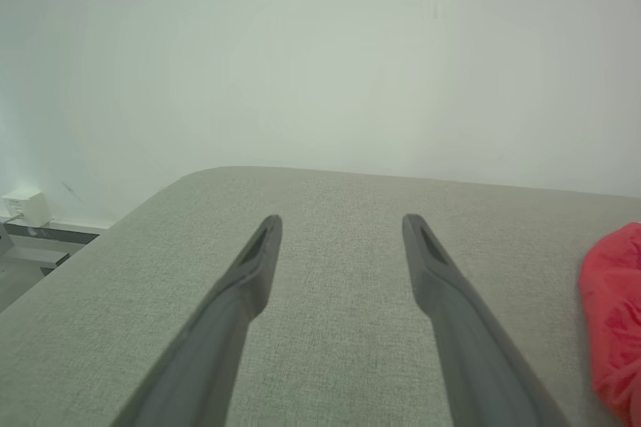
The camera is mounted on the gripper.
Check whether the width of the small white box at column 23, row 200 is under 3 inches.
No
